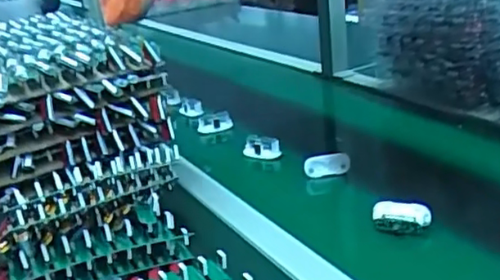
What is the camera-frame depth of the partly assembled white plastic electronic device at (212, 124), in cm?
105.2
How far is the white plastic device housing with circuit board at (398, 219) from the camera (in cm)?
66.0
